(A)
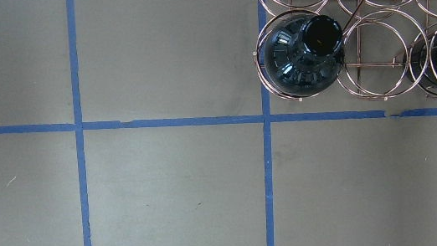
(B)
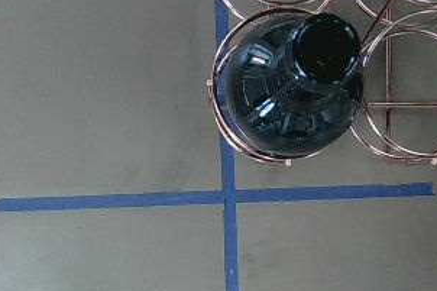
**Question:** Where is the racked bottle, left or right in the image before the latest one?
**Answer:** Right

